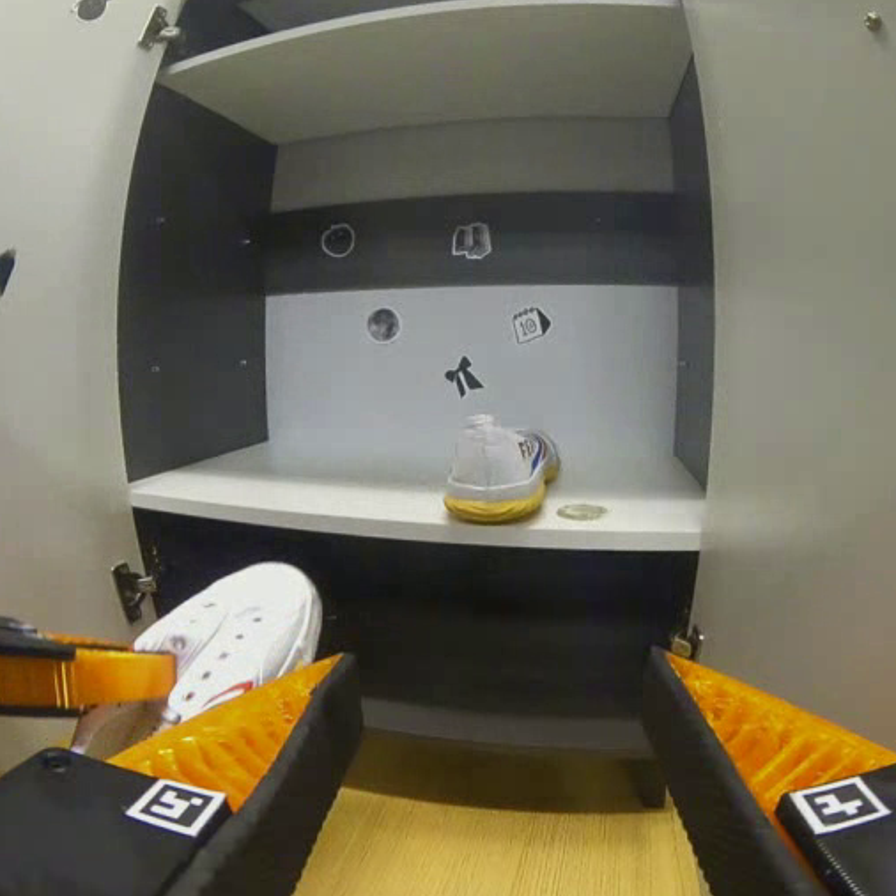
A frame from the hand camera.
[request] Can you estimate how wide the shoe at pixel (505, 470) actually is?
a: 15 cm
b: 4 cm
c: 6 cm
d: 10 cm
[reply] c
[request] how far away is the shoe at pixel (505, 470) from the camera in this shot
a: 130 cm
b: 36 cm
c: 248 cm
d: 69 cm
[reply] b
